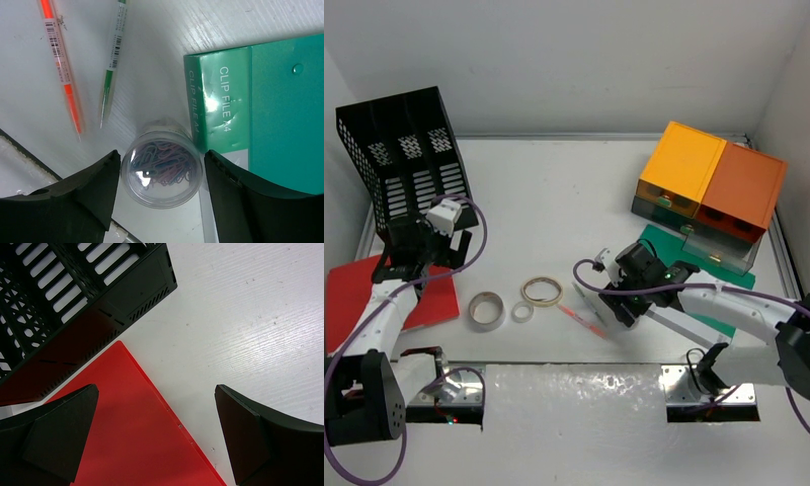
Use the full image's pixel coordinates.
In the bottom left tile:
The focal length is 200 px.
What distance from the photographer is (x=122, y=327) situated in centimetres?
25.0

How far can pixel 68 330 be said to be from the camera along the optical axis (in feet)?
0.603

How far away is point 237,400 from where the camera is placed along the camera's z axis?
0.106 m

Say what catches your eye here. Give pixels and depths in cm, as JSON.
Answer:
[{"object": "red folder", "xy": [116, 434], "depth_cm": 24.6}]

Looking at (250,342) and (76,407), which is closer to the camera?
(76,407)

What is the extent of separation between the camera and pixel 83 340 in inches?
8.53

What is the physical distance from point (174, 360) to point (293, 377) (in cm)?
13.6

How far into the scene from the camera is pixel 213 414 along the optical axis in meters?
0.233

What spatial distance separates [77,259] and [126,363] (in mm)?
170

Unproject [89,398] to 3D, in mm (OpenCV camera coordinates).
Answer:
(-51, 22, 135)

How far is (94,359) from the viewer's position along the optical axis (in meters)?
0.267

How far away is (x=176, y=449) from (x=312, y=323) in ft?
0.685

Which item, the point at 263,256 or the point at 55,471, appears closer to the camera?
the point at 55,471

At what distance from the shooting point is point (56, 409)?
0.094 meters

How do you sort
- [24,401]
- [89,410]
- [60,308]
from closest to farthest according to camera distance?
[89,410]
[24,401]
[60,308]

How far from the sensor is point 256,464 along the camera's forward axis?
3.31 inches

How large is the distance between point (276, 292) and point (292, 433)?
0.716ft

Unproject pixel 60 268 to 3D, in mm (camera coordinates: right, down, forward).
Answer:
(-149, -145, 285)
